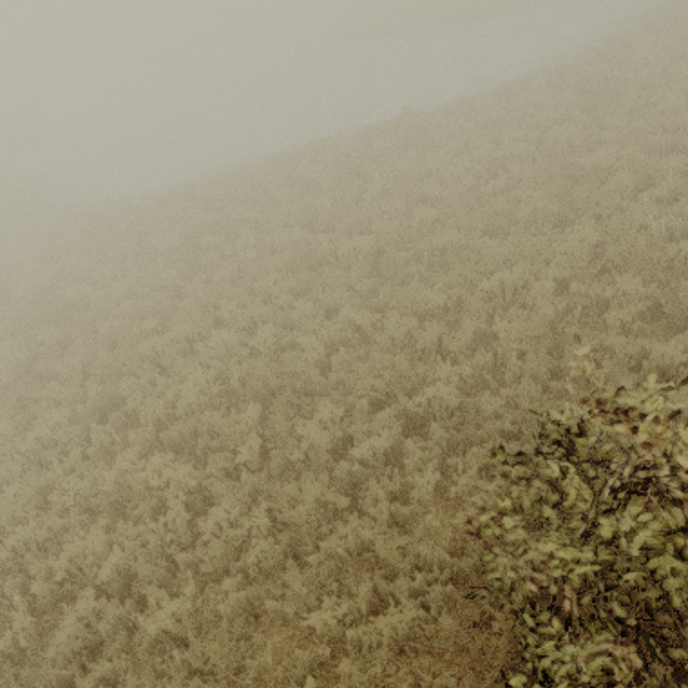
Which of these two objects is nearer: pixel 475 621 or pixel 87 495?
pixel 475 621

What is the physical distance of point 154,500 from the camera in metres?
7.39

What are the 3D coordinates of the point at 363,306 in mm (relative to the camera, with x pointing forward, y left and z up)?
(10048, -288, 627)

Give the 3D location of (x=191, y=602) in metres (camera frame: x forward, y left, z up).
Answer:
(5.87, 1.62, -2.70)

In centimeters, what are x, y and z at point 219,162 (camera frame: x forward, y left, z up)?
(2171, 474, 683)

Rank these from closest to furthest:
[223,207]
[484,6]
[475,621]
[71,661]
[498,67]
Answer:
[475,621], [71,661], [223,207], [498,67], [484,6]

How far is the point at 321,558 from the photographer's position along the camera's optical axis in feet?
20.4

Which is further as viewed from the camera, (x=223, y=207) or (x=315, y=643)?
(x=223, y=207)

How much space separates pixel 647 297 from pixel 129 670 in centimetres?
789

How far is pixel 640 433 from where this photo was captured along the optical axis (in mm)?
3738

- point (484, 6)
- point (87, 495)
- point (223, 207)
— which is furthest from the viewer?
point (484, 6)

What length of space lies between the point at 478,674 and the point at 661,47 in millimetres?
17803

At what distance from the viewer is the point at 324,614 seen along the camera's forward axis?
5314 mm

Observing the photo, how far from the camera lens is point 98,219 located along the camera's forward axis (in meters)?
17.3

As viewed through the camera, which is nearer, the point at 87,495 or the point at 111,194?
the point at 87,495

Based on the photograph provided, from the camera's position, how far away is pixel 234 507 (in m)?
7.00

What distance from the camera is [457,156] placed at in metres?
15.0

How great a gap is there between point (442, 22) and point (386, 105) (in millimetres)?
13099

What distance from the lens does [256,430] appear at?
809cm

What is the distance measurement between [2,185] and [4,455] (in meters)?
24.0

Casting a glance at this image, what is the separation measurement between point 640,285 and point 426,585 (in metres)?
5.09
